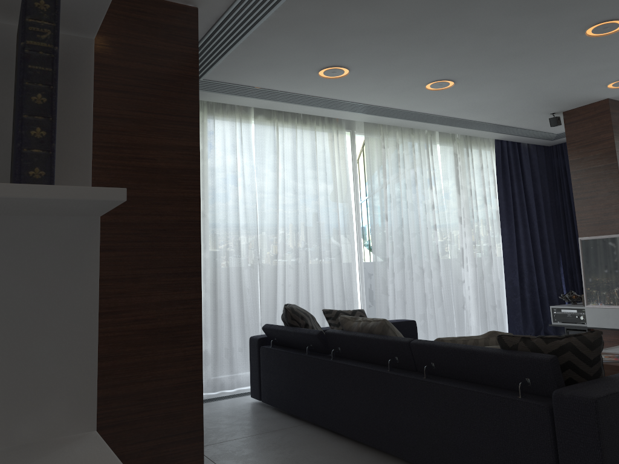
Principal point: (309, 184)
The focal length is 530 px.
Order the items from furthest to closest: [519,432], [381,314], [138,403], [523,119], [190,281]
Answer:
[523,119] → [381,314] → [190,281] → [138,403] → [519,432]

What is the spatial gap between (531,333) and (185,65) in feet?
18.5

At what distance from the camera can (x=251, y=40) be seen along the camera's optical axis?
11.9 ft

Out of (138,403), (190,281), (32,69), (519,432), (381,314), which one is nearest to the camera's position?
(32,69)

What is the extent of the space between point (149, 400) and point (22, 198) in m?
2.29

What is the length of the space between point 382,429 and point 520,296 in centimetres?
449

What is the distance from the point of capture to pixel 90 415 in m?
0.84

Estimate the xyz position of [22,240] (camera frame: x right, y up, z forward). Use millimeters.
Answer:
(-449, -87, 835)

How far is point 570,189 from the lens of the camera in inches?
279

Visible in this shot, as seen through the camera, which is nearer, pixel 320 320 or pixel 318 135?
pixel 320 320

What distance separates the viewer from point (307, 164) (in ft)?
17.9

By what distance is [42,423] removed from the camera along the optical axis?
81 cm

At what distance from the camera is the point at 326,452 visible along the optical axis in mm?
2923

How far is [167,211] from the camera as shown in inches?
113

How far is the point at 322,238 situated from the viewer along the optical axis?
17.7 feet

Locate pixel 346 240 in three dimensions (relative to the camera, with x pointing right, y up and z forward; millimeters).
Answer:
(382, -579, 5483)

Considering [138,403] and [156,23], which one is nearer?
[138,403]

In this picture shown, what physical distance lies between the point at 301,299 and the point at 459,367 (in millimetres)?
2764

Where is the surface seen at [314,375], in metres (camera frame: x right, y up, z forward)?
(0.03, -1.22, 3.42)

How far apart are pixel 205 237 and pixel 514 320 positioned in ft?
13.2

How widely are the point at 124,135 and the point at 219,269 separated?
2233 mm

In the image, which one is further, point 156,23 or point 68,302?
point 156,23

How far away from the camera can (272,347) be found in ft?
13.1
